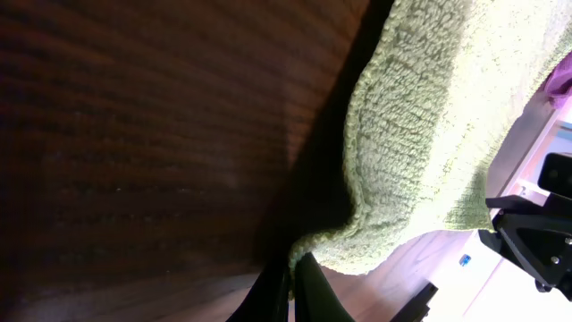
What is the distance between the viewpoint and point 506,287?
2860mm

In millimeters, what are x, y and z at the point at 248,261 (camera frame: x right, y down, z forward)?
(-12, 30, 86)

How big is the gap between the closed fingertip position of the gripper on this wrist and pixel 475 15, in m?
0.121

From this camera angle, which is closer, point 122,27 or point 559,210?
point 122,27

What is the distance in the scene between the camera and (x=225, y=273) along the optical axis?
0.266 feet

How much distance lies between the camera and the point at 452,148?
17.7cm

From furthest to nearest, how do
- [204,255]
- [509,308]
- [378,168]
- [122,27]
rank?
1. [509,308]
2. [378,168]
3. [204,255]
4. [122,27]

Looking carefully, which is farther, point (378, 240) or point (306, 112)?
point (378, 240)

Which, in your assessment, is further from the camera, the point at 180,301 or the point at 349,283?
the point at 349,283

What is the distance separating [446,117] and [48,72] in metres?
0.153

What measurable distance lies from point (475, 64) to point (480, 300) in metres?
3.674

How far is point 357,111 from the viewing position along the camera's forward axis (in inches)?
3.18

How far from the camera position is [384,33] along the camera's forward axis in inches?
2.93

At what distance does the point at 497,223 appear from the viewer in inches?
10.55

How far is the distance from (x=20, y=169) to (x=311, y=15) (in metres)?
0.055

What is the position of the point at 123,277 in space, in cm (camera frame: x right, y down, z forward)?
(-3.3, 2.3, 5.7)

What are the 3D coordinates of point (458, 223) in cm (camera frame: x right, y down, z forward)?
(15.2, 5.4, 25.6)

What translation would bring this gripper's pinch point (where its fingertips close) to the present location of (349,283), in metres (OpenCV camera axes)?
(0.038, 0.041, 0.081)

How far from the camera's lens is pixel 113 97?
0.041m

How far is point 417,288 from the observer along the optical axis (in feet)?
1.583

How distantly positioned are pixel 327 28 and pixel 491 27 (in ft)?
0.371

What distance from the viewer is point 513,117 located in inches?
10.49

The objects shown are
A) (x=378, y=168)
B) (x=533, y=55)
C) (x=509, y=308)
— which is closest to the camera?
(x=378, y=168)

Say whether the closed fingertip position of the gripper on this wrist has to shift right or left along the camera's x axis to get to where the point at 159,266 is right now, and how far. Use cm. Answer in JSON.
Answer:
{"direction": "left", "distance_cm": 2.7}

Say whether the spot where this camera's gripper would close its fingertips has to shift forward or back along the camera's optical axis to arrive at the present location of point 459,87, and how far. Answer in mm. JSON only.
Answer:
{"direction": "forward", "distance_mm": 41}

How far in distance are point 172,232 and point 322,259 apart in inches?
2.24
